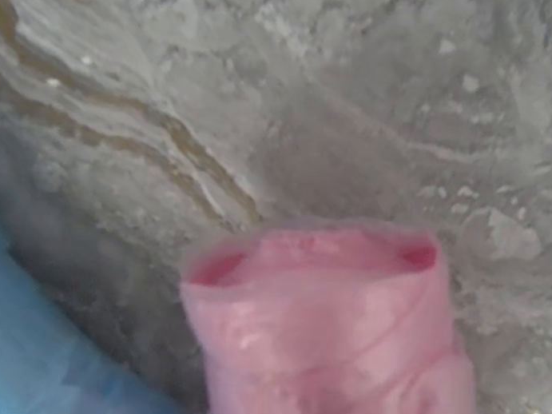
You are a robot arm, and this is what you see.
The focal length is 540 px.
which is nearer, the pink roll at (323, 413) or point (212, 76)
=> The pink roll at (323, 413) is nearer the lens.
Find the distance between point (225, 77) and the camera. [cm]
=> 10.1 centimeters or so.
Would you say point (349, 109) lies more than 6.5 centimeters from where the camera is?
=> yes
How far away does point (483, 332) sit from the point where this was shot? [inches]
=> Somewhere near 3.7 inches.
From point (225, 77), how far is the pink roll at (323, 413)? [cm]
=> It's about 5.7 centimeters.
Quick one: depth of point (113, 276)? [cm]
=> The depth is 11.0 centimeters.
